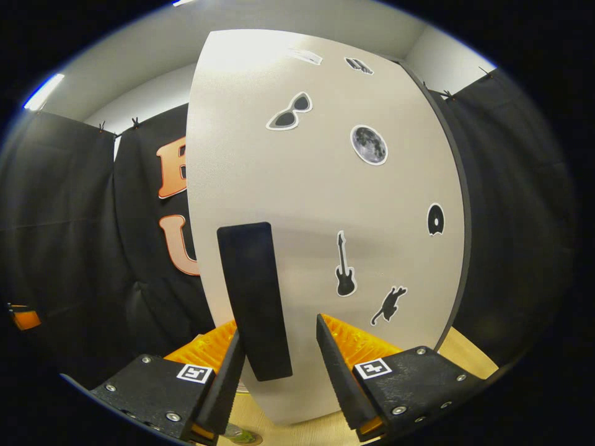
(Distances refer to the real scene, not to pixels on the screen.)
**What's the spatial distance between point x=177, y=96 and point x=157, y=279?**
~120.8 centimeters

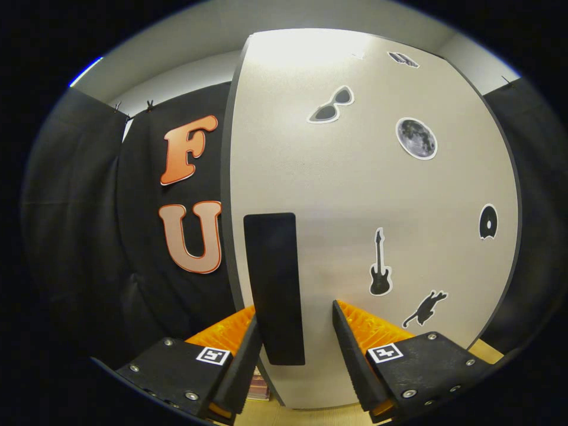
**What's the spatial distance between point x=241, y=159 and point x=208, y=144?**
~67.4 centimeters

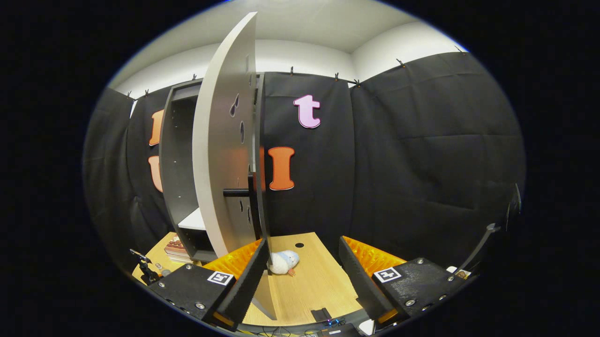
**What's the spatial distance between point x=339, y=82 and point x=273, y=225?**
~137.4 centimeters

